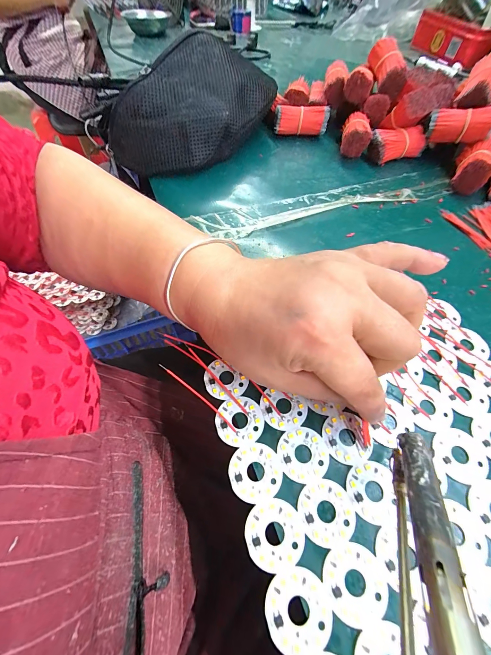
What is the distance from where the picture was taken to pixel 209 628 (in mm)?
220

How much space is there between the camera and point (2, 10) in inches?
36.15

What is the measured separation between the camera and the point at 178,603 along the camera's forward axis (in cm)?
20.1

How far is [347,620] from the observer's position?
12.8 cm

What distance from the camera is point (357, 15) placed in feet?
2.384

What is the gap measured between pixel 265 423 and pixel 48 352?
5.37 inches

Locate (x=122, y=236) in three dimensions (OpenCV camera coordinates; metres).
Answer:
(-0.088, -0.065, 0.193)

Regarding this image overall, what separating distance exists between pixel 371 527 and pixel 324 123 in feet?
1.544

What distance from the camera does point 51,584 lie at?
0.366 ft

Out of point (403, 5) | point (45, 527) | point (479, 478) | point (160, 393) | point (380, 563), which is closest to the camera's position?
point (45, 527)

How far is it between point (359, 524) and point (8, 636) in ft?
0.506

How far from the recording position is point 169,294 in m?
0.179

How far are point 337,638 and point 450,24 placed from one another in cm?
98.0

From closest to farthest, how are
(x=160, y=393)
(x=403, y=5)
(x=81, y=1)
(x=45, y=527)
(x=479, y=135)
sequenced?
(x=45, y=527), (x=160, y=393), (x=479, y=135), (x=403, y=5), (x=81, y=1)

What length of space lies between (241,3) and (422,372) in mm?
1316

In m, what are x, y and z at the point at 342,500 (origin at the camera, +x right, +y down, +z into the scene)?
(0.056, 0.099, 0.154)

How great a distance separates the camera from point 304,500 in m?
0.154

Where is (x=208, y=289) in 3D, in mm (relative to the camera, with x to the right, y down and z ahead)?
(-23, -24, 168)

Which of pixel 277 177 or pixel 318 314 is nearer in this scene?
pixel 318 314

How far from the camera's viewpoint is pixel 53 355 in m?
0.155

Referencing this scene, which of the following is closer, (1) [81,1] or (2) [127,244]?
(2) [127,244]

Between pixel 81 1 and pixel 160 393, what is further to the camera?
pixel 81 1

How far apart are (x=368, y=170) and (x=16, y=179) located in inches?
15.11
